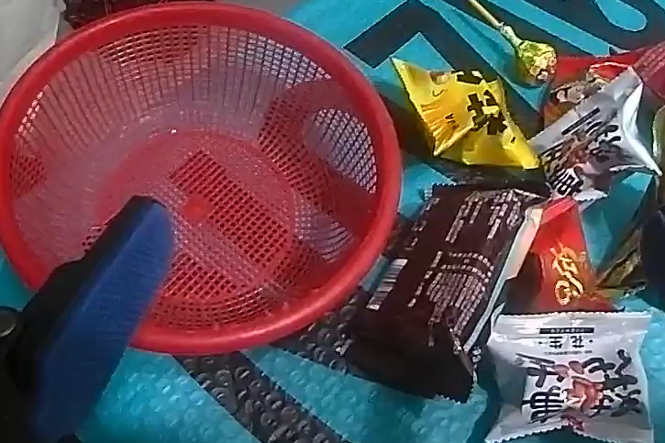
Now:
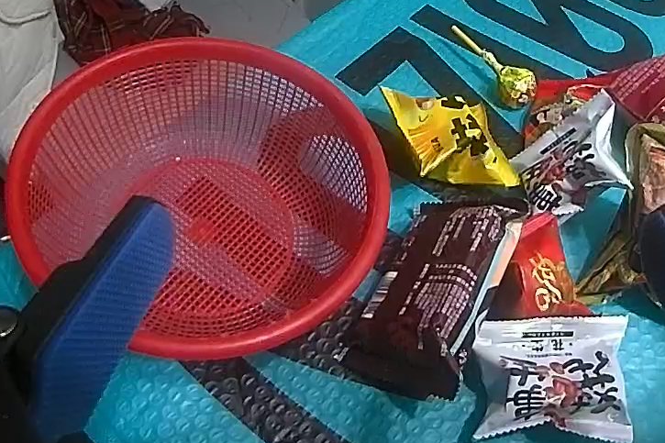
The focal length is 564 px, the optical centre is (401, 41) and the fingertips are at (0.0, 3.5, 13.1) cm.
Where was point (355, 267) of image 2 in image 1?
[362, 253]
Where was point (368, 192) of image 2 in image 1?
[377, 171]
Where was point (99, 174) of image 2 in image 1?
[89, 146]
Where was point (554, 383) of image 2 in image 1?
[574, 384]
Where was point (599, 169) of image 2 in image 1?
[625, 152]
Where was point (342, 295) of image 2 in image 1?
[348, 284]
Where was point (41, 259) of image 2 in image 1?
[21, 236]
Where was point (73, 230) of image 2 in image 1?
[58, 205]
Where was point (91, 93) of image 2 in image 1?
[82, 59]
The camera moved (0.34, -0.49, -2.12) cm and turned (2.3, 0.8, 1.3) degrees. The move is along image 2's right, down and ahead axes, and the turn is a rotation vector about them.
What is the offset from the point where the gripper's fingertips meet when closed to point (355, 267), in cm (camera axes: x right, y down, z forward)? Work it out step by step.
Match in image 1: (362, 253)
Lens distortion: too large to triangulate
Depth: about 21.5 cm
Right of the camera: about -1.9 cm
Down from the camera: about 9.1 cm
Offset = (right, down, depth) - fingertips = (-1.9, 9.1, 21.5) - (0.0, 3.5, 13.1) = (-1.9, 5.6, 8.4) cm
Between the fingers? no
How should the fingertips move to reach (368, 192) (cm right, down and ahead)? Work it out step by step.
Match in image 1: (377, 171)
Lens distortion: small
With the camera's turn undone = (377, 171) rotated by (-2.3, -0.8, -1.3) degrees = (372, 196)
Disparity in x = 372 - 368 = 4 px, too small to triangulate
Depth: about 25.1 cm
Right of the camera: about -1.5 cm
Down from the camera: about 6.9 cm
Offset = (right, down, depth) - fingertips = (-1.5, 6.9, 25.1) - (0.0, 3.5, 13.1) = (-1.5, 3.4, 12.0) cm
Between the fingers? no
